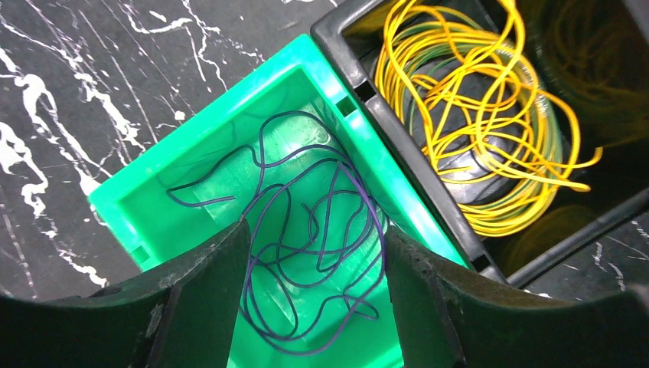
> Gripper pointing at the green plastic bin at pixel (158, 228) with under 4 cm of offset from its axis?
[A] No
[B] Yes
A
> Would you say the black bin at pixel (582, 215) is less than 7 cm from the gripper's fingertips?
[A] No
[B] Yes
A
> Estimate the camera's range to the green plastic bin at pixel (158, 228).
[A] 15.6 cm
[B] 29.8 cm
A
